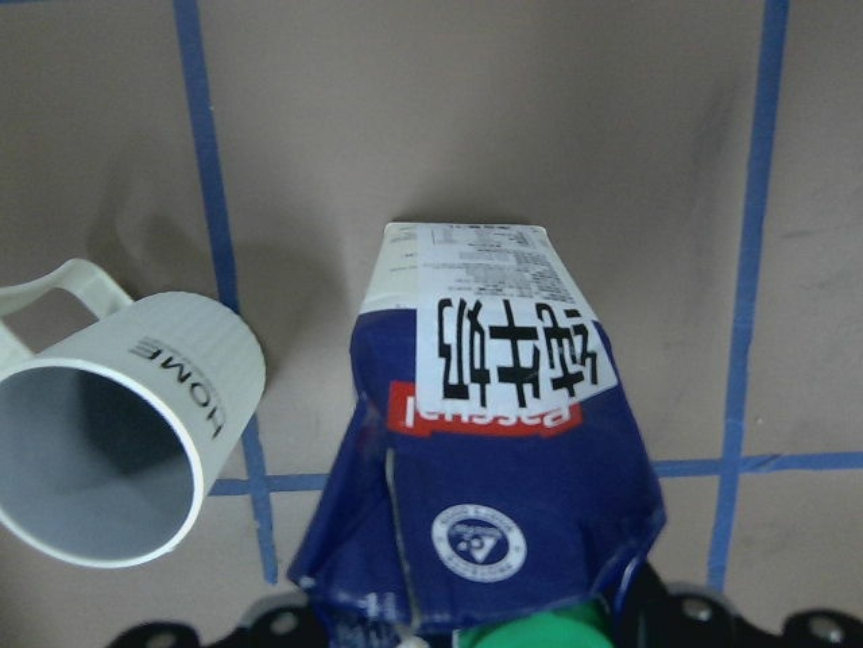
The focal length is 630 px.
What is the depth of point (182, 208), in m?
0.28
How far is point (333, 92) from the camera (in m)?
0.27
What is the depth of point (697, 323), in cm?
29.7
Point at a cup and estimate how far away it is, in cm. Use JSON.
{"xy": [124, 419], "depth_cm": 29.1}
